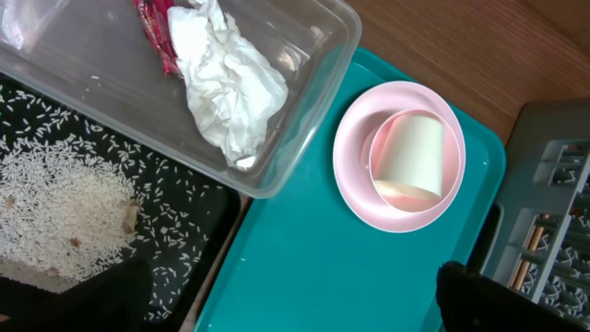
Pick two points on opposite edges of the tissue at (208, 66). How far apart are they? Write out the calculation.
Real span ~ 14.1 cm
Edge pixels: (167, 18), (265, 133)
Span in the image = sqrt((265 - 167)**2 + (133 - 18)**2) = 151 px
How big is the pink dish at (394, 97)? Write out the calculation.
Real span ~ 18.8 cm
Edge pixels: (399, 81), (399, 231)
Span in the image = 231 - 81 = 150 px
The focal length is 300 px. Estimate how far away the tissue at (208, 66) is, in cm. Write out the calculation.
Distance = focal length * real span / span in the image = 300 * 14.1 / 151 = 28.0 cm
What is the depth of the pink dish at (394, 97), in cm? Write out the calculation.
Distance = focal length * real span / span in the image = 300 * 18.8 / 150 = 37.6 cm
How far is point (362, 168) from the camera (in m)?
0.350
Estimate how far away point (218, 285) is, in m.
0.332
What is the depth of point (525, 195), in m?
0.387
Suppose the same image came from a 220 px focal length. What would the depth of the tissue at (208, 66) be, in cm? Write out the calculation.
Distance = focal length * real span / span in the image = 220 * 14.1 / 151 = 20.5 cm
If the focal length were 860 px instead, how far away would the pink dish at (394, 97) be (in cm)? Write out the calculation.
Distance = focal length * real span / span in the image = 860 * 18.8 / 150 = 107.8 cm
